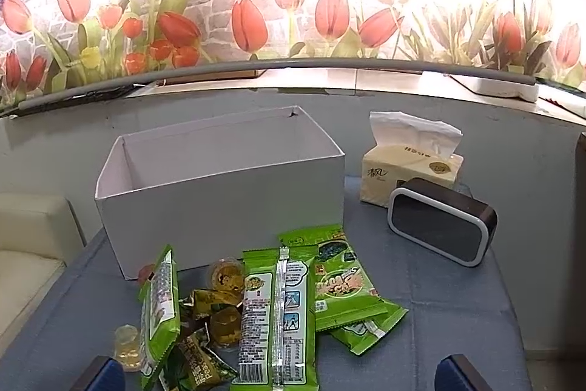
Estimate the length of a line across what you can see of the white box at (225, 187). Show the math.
Real span ≈ 28.1 cm
Opposite edges: (99, 212), (344, 165)
Span in the image = sqrt((344 - 99)^2 + (212 - 165)^2) = 249 px
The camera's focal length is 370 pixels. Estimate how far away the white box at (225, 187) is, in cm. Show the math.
Distance from the camera = focal length * real span / span in the image = 370 * 28.1 / 249 = 41.8 cm
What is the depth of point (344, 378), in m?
0.321
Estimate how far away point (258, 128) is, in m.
0.567
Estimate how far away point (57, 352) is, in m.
0.355
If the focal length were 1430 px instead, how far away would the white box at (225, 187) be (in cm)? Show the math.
Distance from the camera = focal length * real span / span in the image = 1430 * 28.1 / 249 = 161.4 cm
